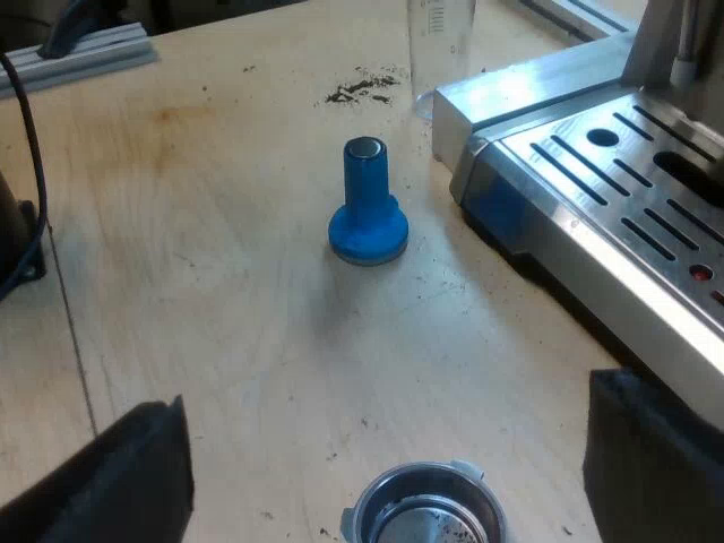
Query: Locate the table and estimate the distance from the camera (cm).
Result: (204, 226), 45.5cm
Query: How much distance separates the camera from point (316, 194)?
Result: 47.6cm
